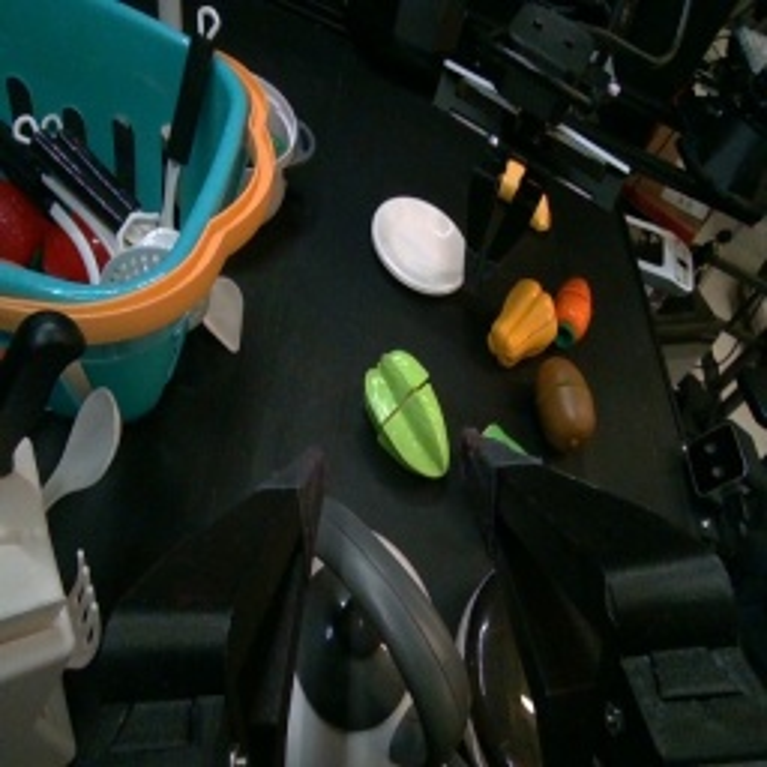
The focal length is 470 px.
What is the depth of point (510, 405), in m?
0.410
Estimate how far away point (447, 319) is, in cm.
43.8
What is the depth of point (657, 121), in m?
0.901
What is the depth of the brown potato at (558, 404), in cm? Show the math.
Physical span ~ 4.1 cm
Edge pixels: (537, 404), (591, 404)
Span in pixels = 591 - 537 = 54 px
Distance = focal length * physical span / span in pixels = 470 * 4.1 / 54 = 35.7 cm
